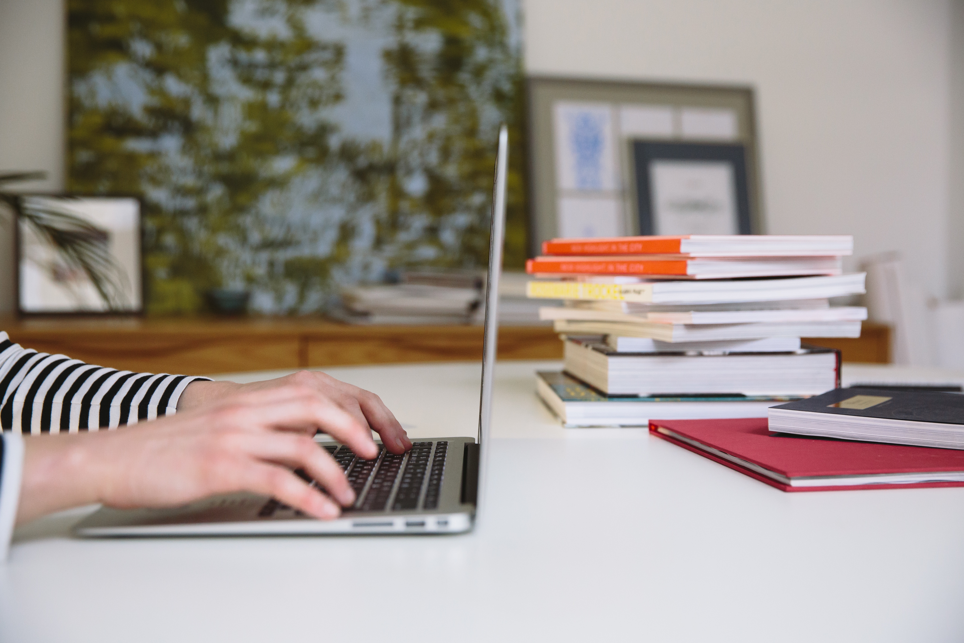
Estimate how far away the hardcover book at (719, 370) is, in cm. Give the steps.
Endpoints: (565, 365), (840, 377)
Actual size ≈ 33.3 cm
Size in the image = √((840 − 565)² + (377 − 365)²) = 275 px
Focal length ≈ 700 px
Distance = focal length × actual size ÷ size in the image = 700 × 33.3 ÷ 275 = 84.8 cm
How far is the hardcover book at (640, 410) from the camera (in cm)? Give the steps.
Endpoints: (537, 389), (765, 417)
Actual size ≈ 27.3 cm
Size in the image = √((765 − 537)² + (417 − 389)²) = 230 px
Distance = focal length × actual size ÷ size in the image = 700 × 27.3 ÷ 230 = 83.1 cm
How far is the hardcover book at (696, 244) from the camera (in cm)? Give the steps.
Endpoints: (542, 244), (852, 244)
Actual size ≈ 34.8 cm
Size in the image = 852 − 542 = 310 px
Distance = focal length × actual size ÷ size in the image = 700 × 34.8 ÷ 310 = 78.6 cm
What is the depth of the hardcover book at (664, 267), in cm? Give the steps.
Endpoints: (524, 267), (842, 267)
Actual size ≈ 36.3 cm
Size in the image = 842 − 524 = 318 px
Distance = focal length × actual size ÷ size in the image = 700 × 36.3 ÷ 318 = 79.9 cm
